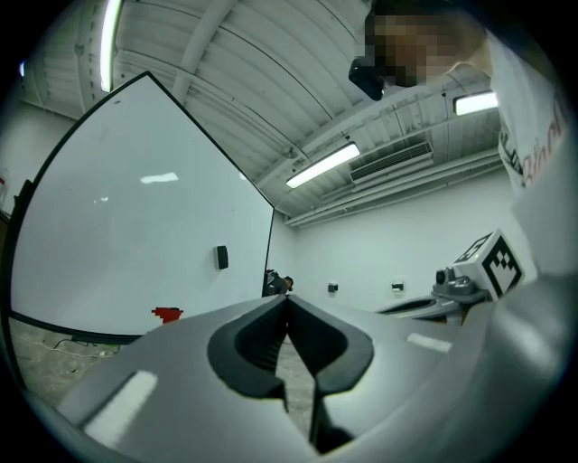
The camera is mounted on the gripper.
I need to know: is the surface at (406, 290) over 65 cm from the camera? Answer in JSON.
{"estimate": true}
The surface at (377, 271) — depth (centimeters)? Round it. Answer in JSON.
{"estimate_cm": 181}
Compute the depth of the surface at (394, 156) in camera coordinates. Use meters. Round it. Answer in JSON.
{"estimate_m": 1.40}
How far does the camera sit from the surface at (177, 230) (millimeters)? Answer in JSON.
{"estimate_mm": 394}
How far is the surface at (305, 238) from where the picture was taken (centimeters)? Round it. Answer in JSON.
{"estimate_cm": 303}
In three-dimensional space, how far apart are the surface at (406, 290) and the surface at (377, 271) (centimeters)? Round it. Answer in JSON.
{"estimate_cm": 51}
